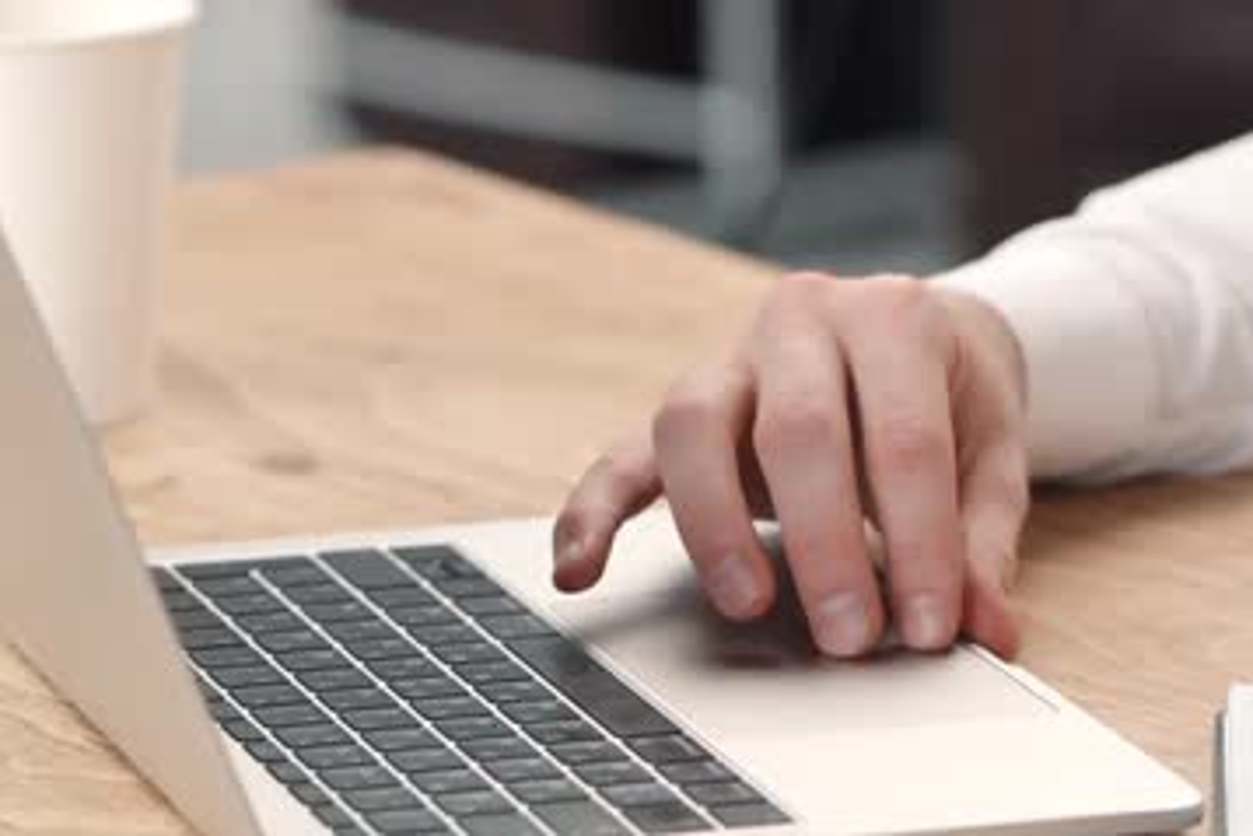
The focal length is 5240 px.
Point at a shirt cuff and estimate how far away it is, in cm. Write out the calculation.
Position in the image: (1069, 351)
Opposite edges: (1020, 236), (1118, 466)
Apparent size = sqrt((1118 - 1020)^2 + (466 - 236)^2) = 250 px
Actual size: about 7.7 cm
Depth = focal length * actual size / apparent size = 5240 * 7.7 / 250 = 161.4 cm
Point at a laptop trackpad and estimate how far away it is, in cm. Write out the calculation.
Position in the image: (785, 669)
Opposite edges: (568, 627), (1051, 711)
Apparent size = sqrt((1051 - 568)^2 + (711 - 627)^2) = 490 px
Actual size: about 12.9 cm
Depth = focal length * actual size / apparent size = 5240 * 12.9 / 490 = 138.0 cm
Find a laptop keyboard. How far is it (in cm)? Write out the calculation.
Position in the image: (439, 708)
Opposite edges: (159, 589), (782, 820)
Apparent size = sqrt((782 - 159)^2 + (820 - 589)^2) = 664 px
Actual size: about 17.0 cm
Depth = focal length * actual size / apparent size = 5240 * 17.0 / 664 = 134.2 cm
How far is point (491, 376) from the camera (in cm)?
173.4
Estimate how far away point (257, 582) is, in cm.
145.3
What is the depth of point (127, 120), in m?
1.62
